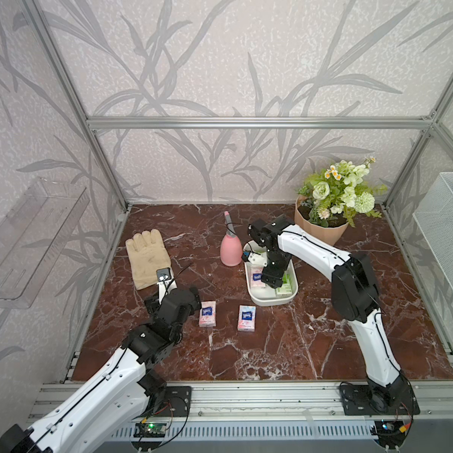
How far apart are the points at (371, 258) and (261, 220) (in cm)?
51.0
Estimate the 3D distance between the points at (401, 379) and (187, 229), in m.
0.851
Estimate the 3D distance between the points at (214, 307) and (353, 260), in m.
0.487
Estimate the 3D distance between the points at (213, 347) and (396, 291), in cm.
65.0
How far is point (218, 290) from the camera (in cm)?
96.3
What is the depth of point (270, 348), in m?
0.842
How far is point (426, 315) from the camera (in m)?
0.908
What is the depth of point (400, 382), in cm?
65.8
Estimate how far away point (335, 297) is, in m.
0.592
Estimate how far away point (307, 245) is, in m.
0.643
